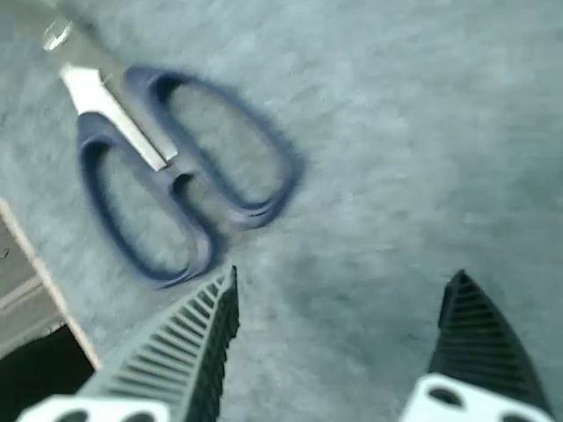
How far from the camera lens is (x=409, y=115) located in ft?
0.474

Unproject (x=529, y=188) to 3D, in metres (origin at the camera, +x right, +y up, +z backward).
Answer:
(0.088, 0.008, -0.142)

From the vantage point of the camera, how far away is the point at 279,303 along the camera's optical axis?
15.2cm

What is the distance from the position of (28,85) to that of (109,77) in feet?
0.121

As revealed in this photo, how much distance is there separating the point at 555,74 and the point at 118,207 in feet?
0.552

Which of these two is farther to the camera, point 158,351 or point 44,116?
point 44,116

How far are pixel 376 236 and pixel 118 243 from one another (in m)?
0.098

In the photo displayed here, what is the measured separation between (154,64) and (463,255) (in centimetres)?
13.6

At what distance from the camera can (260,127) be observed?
0.473 ft

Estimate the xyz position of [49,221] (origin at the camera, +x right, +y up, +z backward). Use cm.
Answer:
(-9.3, -0.4, -16.1)

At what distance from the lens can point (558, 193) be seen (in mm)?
141

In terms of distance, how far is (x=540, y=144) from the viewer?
0.461 feet

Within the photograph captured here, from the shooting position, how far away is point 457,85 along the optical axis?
0.143 meters

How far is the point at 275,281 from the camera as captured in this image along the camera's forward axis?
15.2 centimetres

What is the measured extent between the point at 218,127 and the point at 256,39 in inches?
1.40

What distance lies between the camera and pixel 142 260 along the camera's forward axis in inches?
6.16

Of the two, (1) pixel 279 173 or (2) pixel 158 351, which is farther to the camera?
(1) pixel 279 173

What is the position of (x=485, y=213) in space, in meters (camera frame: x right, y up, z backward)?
(0.073, -0.001, -0.143)

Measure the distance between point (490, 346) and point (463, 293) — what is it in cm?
1.9

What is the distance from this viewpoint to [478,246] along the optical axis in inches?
5.65

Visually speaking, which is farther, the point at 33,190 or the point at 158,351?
the point at 33,190
